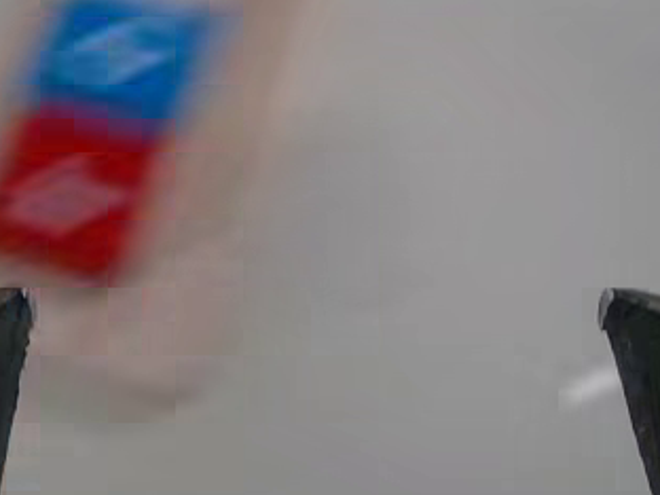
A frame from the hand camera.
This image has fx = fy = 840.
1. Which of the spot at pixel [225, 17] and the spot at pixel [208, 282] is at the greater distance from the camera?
Of the spot at pixel [225, 17] and the spot at pixel [208, 282], the one sitting further away is the spot at pixel [225, 17].
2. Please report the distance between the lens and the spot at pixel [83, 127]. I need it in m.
Relative to the camera, the spot at pixel [83, 127] sits at a depth of 0.161 metres.
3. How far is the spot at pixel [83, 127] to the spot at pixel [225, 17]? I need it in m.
A string stretched from the spot at pixel [83, 127] to the spot at pixel [225, 17] would measure 0.044 metres.
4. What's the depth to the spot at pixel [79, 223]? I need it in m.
From the lens, the spot at pixel [79, 223] is about 0.153 metres away.
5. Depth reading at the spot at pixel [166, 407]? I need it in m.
The spot at pixel [166, 407] sits 0.141 metres from the camera.
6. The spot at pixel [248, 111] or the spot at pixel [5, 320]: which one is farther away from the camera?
Depth comparison of the spot at pixel [248, 111] and the spot at pixel [5, 320]: the farther is the spot at pixel [248, 111].
